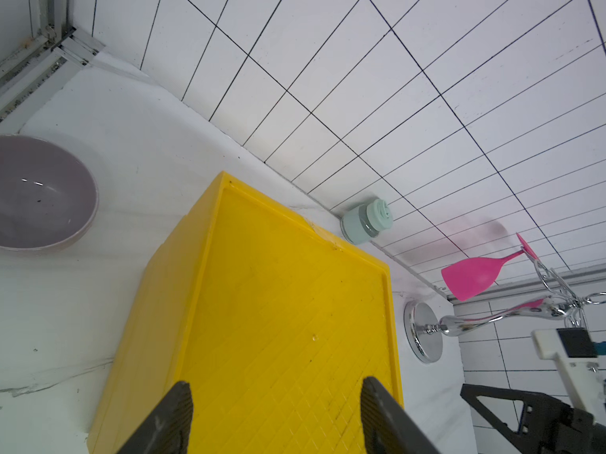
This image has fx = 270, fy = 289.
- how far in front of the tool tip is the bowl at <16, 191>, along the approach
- approx. 214mm
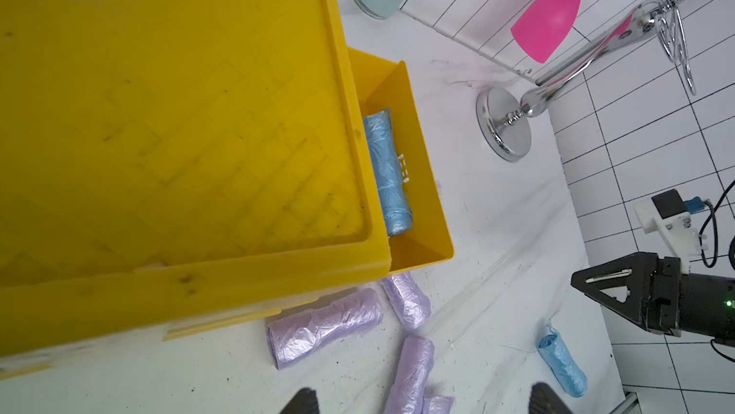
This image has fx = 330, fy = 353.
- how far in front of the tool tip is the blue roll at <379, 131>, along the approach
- approx. 239mm
